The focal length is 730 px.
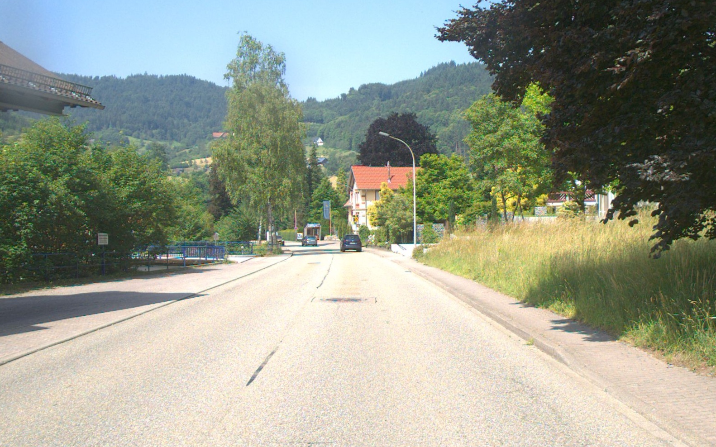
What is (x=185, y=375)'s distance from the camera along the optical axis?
8208 mm

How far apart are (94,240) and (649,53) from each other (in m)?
31.2

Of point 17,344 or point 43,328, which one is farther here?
point 43,328

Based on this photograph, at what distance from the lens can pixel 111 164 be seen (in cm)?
3505

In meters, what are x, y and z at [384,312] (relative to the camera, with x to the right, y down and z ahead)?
(0.52, 1.69, 14.50)

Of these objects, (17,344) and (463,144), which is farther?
(463,144)

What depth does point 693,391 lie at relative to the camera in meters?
6.68

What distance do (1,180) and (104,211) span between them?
15.3 ft

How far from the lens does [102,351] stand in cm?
1041

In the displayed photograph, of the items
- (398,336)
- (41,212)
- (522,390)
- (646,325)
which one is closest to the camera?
(522,390)

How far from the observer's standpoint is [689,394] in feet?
21.7

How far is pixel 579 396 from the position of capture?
22.6 ft

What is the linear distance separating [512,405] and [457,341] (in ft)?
12.8

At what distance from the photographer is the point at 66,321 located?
14249 mm

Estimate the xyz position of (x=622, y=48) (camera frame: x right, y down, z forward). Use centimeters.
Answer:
(290, -183, 791)

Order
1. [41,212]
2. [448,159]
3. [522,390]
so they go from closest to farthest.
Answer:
[522,390] → [41,212] → [448,159]

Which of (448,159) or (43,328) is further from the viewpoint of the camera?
(448,159)

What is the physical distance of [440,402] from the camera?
22.1 ft

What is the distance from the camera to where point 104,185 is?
100ft

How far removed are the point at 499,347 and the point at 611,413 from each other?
3601mm

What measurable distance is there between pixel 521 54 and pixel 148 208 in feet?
84.2

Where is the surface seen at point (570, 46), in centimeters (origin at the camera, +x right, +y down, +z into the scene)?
(244, -194, 830)

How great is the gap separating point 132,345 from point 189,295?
31.3 ft
